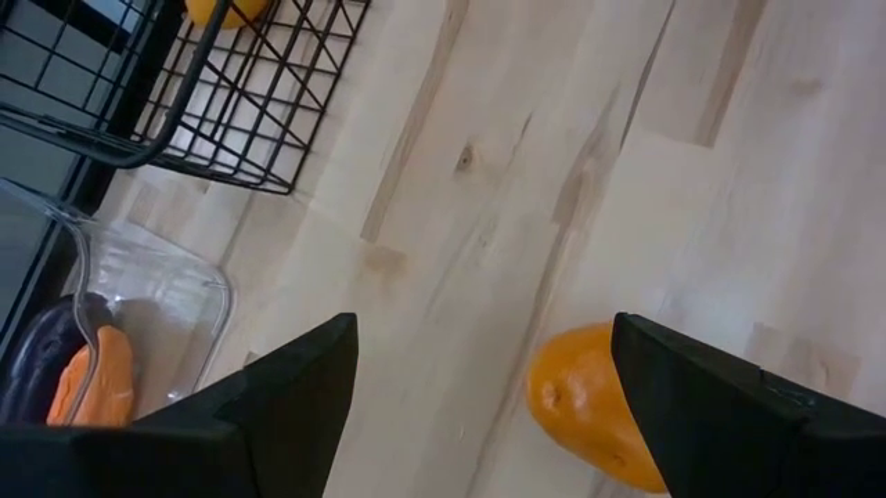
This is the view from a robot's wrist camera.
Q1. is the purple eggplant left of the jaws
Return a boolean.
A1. True

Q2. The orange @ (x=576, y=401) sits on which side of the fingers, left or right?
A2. right

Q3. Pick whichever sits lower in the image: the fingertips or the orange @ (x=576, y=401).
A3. The orange @ (x=576, y=401)

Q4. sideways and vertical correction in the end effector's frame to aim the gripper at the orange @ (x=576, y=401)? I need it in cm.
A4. 4.4 right / 6.8 down

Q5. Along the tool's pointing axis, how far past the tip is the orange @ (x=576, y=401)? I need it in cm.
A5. 5.9

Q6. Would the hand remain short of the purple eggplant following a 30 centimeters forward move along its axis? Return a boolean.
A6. False

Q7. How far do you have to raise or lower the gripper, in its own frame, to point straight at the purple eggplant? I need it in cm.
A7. 10.5 down

